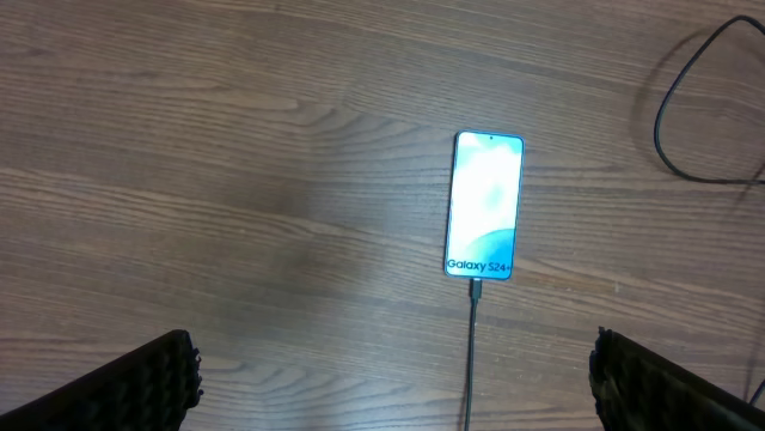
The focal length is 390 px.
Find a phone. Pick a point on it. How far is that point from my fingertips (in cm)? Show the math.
Where the fingertips would meet: at (379, 354), depth ≈ 9.5 cm
Phone: at (487, 172), depth ≈ 42.1 cm
Ahead = object depth − fingertip depth = 42.1 − 9.5 = 32.6 cm
Right of the fingertips ≈ 11.3 cm
Down from the fingertips ≈ -8.1 cm
Total distance = √(ahead² + right² + down²) = √(32.6² + 11.3² + (-8.1)²) = 35.4 cm
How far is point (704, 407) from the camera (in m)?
0.07
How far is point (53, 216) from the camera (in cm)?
39.3
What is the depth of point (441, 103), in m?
0.42
